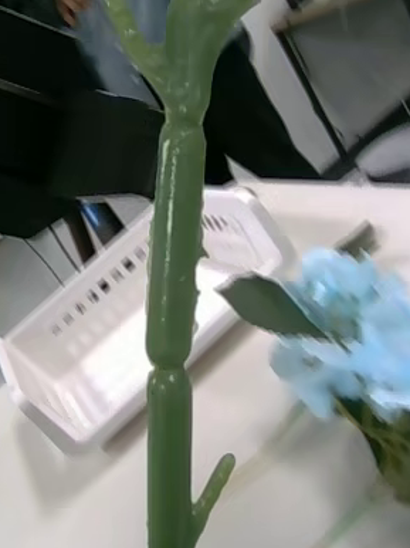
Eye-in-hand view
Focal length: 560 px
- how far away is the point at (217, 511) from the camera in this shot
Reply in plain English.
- Looking through the camera, the point at (217, 511) is about 467 mm away.
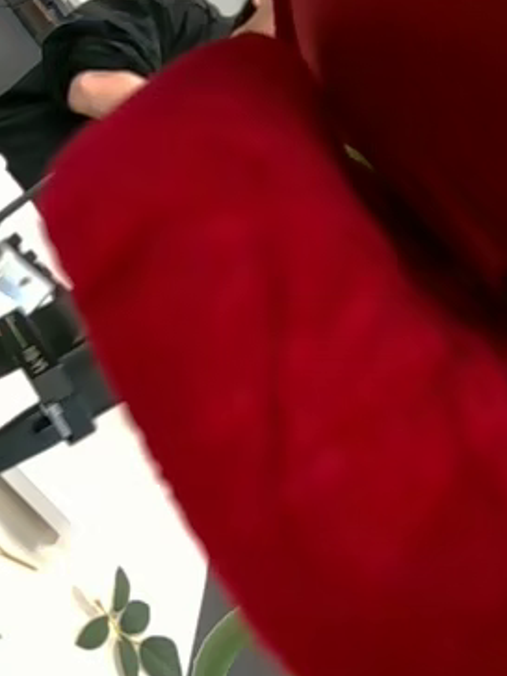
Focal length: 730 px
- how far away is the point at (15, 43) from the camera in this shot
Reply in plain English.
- Looking through the camera, the point at (15, 43) is about 4296 mm away.
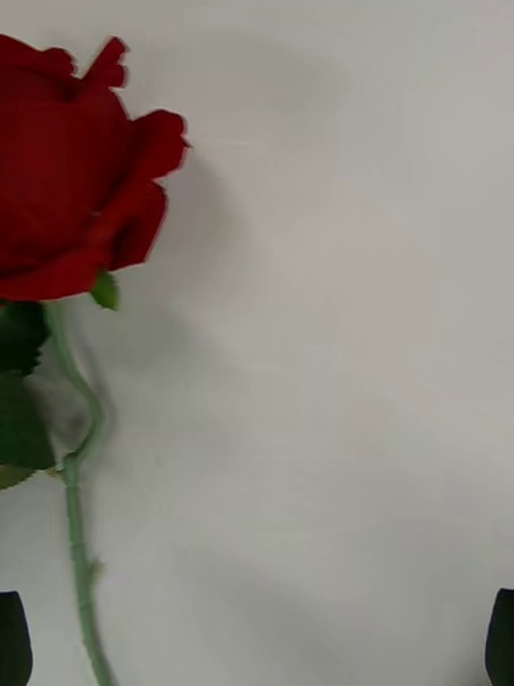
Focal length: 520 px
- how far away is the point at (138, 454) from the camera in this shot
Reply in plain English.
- Looking through the camera, the point at (138, 454) is about 208 mm away.
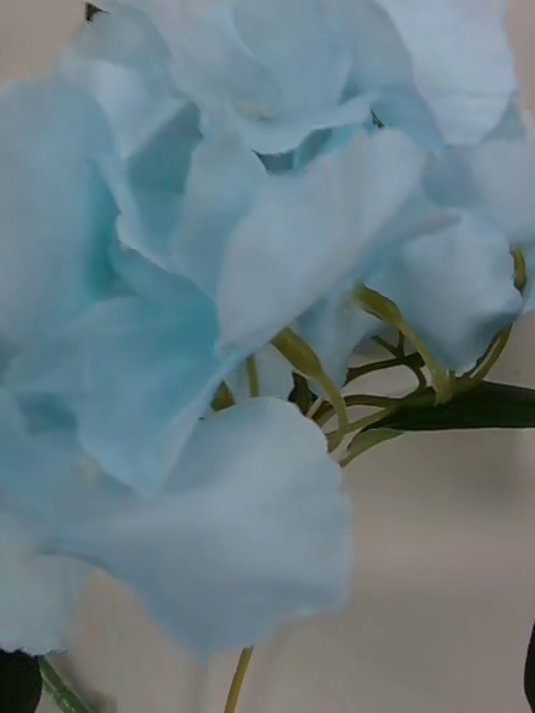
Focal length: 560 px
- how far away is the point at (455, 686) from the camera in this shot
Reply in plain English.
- Looking through the camera, the point at (455, 686) is about 189 mm away.
